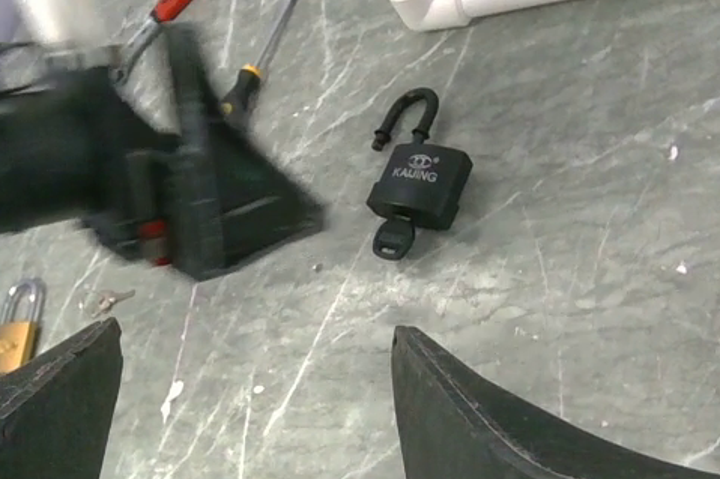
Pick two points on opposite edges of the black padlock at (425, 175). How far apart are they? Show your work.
Actual span: about 5.2 cm
Endpoints: (383, 171), (466, 180)
Apparent span = sqrt((466 - 383)^2 + (180 - 171)^2) = 83 px
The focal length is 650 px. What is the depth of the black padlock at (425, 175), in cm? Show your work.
Distance from the camera = focal length * actual span / apparent span = 650 * 5.2 / 83 = 40.7 cm
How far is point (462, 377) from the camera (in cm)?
10.6
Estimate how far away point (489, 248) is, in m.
0.393
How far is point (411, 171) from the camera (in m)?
0.414
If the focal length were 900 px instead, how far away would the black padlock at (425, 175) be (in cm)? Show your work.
Distance from the camera = focal length * actual span / apparent span = 900 * 5.2 / 83 = 56.4 cm
